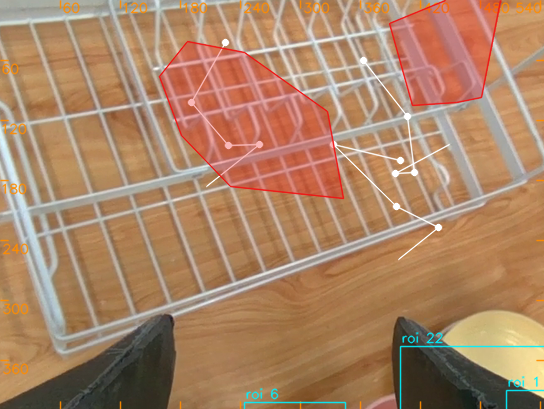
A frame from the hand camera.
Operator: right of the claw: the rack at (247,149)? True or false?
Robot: False
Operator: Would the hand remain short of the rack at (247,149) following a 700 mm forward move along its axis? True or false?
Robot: False
